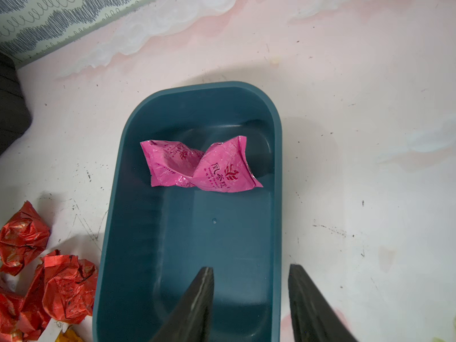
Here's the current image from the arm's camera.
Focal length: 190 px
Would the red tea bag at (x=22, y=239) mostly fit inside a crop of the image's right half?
No

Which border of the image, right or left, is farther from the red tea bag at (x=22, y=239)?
Right

